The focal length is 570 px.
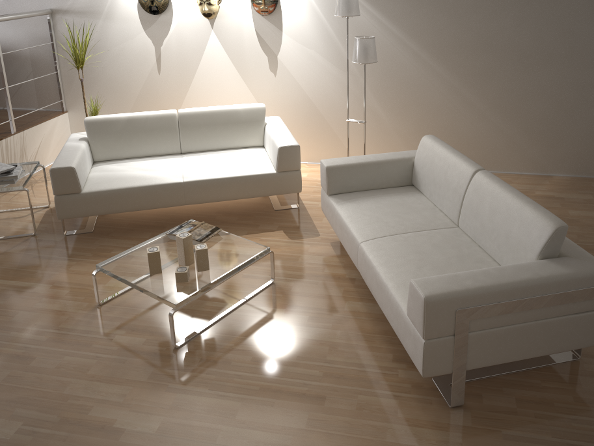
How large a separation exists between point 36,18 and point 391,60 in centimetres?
356

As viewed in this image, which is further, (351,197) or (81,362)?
(351,197)

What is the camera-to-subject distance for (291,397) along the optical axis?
2750 mm

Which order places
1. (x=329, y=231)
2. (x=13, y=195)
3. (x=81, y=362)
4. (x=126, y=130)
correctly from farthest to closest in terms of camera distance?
(x=13, y=195) → (x=126, y=130) → (x=329, y=231) → (x=81, y=362)

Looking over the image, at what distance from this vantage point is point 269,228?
4300 millimetres

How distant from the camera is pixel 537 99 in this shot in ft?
15.7

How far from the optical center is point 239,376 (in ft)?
9.48

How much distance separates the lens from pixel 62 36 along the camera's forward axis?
18.2 feet

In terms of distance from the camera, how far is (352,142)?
5.34 meters

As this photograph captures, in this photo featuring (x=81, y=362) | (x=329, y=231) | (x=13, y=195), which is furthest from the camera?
(x=13, y=195)

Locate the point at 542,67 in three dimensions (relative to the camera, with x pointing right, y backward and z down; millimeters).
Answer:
(2092, -4657, -1308)

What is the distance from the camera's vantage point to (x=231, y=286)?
142 inches

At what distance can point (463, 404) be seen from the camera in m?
2.65

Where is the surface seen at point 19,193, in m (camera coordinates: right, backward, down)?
(-2.44, -5.10, -0.27)

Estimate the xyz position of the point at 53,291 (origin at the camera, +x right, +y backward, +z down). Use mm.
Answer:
(-1488, -3631, 407)

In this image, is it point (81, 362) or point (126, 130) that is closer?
point (81, 362)

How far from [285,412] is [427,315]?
78cm

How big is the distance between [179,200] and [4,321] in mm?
1360

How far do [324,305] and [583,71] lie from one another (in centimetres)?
308

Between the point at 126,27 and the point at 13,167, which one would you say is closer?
the point at 13,167

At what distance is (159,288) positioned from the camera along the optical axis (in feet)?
10.3

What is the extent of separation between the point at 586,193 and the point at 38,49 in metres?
5.35

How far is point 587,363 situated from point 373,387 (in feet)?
3.47
